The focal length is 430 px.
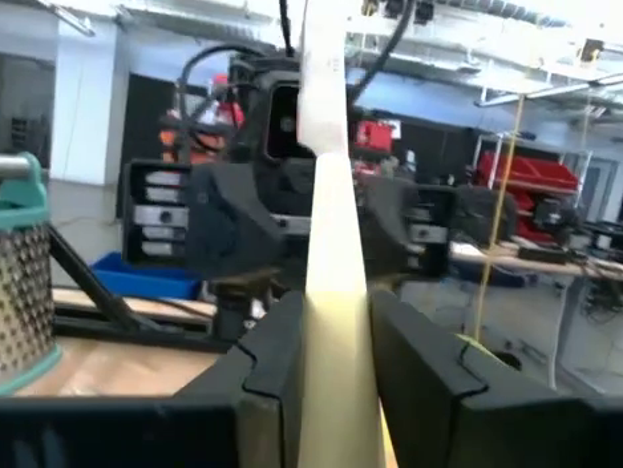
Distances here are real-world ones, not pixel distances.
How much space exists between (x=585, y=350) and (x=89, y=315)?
355.1 cm

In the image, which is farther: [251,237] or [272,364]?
[251,237]

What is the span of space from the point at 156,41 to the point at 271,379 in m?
5.330

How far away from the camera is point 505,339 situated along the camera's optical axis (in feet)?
10.186

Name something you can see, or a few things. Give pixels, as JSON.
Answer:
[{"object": "pale wooden utensil", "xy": [324, 193]}]

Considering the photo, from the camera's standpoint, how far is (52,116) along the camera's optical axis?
460.0 cm

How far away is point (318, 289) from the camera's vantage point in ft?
0.322

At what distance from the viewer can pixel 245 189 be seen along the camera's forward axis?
189 millimetres

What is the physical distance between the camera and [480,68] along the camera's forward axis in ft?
15.442

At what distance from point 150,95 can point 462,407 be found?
4217 mm

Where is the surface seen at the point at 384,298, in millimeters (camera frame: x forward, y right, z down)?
(100, 17, 15)

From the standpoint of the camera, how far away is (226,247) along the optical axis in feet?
0.623

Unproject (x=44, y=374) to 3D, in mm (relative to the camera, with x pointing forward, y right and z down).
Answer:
(476, -307, 161)

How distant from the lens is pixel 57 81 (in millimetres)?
4543

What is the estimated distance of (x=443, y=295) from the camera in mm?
3454

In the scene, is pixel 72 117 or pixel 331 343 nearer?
pixel 331 343

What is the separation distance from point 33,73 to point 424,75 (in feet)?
14.148

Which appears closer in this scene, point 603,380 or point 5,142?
point 603,380
